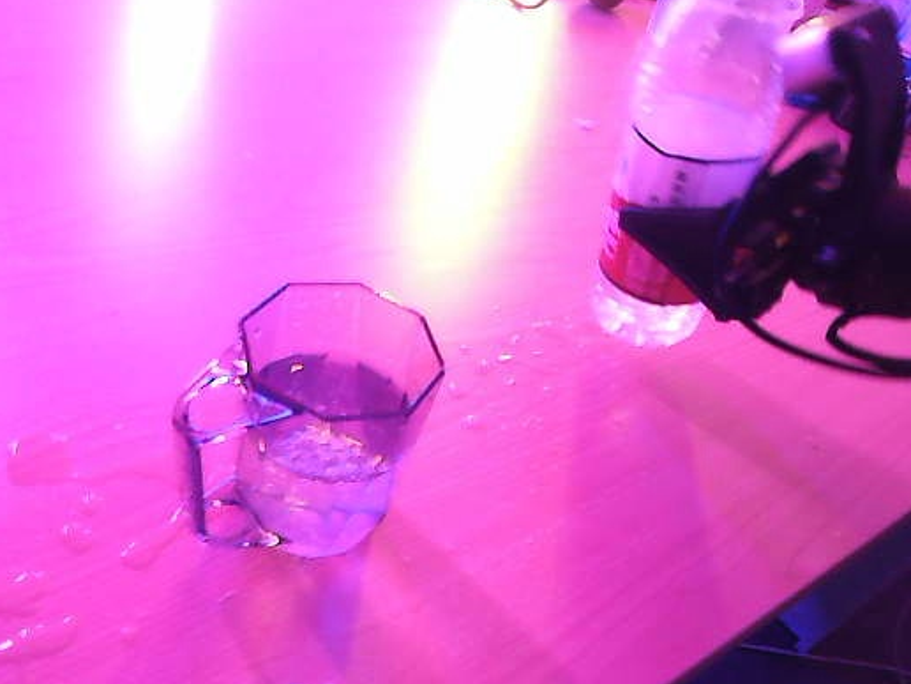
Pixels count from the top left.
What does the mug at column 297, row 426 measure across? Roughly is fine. 87 mm
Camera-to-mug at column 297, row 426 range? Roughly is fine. 294 mm
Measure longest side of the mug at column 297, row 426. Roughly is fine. 125 mm
